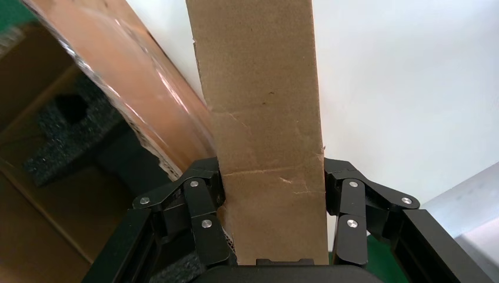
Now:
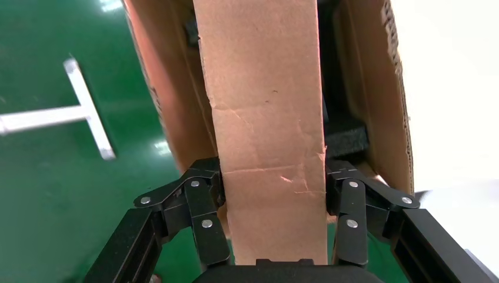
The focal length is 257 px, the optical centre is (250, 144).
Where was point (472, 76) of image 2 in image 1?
[348, 113]
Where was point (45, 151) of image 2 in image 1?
out of view
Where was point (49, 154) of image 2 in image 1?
out of view
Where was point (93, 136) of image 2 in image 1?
out of view
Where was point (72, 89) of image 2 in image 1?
out of view
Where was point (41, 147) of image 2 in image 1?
out of view
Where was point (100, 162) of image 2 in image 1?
out of view
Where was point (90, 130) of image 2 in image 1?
out of view
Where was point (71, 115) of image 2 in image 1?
out of view
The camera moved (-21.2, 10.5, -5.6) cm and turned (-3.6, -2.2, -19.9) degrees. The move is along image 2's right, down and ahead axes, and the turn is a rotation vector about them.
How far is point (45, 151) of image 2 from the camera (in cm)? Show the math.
Match in image 1: out of view, so can't triangulate
Depth ≈ 64.8 cm
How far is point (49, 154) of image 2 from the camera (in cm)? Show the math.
Match in image 1: out of view, so can't triangulate
Depth ≈ 64.9 cm
